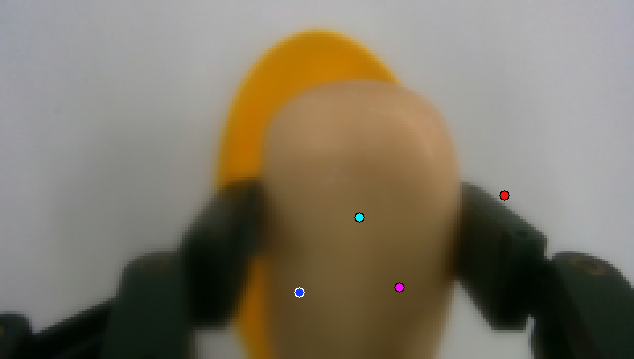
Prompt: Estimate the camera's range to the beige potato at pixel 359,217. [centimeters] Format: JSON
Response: {"estimate_cm": 8.0}

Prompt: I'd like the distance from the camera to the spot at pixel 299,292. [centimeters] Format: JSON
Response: {"estimate_cm": 8.6}

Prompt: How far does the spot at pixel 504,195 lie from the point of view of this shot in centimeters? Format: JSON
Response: {"estimate_cm": 18.2}

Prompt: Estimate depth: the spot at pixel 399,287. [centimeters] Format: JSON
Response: {"estimate_cm": 8.3}

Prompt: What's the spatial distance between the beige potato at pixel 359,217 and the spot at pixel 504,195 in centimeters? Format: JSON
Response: {"estimate_cm": 14.0}

